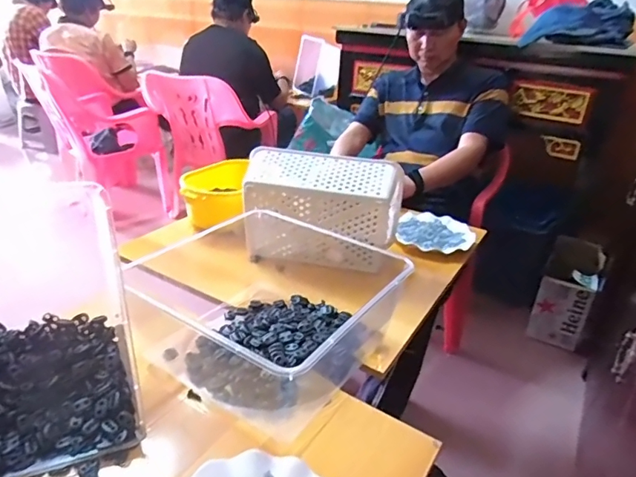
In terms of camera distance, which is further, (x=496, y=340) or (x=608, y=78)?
(x=496, y=340)

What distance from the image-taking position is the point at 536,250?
177.3 centimetres

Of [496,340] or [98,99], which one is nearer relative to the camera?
[496,340]

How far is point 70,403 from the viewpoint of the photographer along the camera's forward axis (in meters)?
0.54

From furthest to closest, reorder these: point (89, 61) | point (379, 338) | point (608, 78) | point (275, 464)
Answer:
1. point (89, 61)
2. point (608, 78)
3. point (379, 338)
4. point (275, 464)

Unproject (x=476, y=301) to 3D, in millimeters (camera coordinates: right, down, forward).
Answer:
(545, 218, 1621)

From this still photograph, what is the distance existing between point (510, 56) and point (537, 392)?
40.67 inches

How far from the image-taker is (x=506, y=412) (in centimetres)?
139.2

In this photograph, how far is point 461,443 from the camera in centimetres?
121.7

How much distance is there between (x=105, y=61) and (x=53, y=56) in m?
0.24

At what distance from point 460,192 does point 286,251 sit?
73.2 cm

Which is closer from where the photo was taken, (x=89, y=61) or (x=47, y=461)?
(x=47, y=461)

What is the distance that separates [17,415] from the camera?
1.723ft

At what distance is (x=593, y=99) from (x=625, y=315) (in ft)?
2.17

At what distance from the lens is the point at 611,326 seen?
4.094 feet

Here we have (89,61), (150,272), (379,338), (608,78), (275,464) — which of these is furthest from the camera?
(89,61)

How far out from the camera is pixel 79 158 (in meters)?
2.13

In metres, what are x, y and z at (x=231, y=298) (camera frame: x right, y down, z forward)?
(-0.153, 0.107, 0.833)

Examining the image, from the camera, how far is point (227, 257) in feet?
3.07

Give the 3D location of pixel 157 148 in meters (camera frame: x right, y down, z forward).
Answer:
(-0.771, -0.432, 2.256)

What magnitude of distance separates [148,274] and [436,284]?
20.90 inches

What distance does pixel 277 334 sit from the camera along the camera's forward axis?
0.69 meters

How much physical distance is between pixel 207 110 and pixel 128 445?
1624 mm
